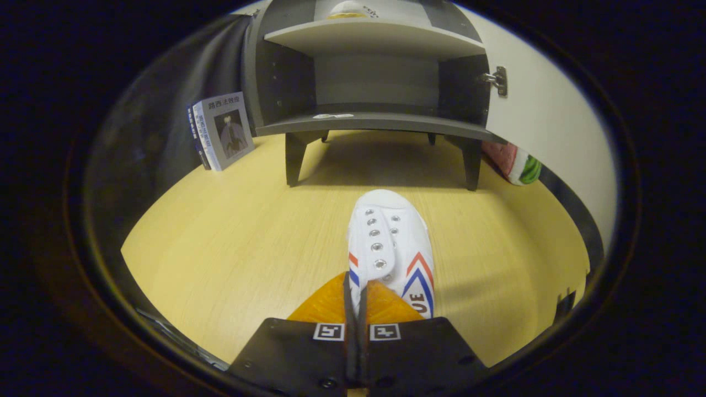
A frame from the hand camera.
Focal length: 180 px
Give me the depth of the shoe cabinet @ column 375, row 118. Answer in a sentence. Its depth is about 8.2 inches.
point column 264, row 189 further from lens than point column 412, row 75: No
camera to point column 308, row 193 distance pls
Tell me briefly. 11.9 inches from the camera.
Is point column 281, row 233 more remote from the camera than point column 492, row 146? No
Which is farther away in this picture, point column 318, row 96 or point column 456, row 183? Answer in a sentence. It's point column 318, row 96.
